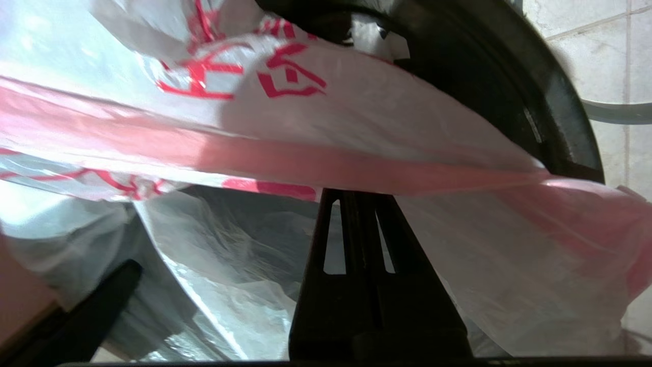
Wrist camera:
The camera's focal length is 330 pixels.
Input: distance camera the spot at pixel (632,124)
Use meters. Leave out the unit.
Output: 0.312
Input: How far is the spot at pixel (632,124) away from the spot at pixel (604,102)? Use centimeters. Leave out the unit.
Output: 3.7
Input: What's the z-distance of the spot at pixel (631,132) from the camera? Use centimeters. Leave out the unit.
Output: 31.6
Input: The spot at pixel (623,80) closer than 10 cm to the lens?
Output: No
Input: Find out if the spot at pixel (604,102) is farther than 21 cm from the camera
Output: Yes
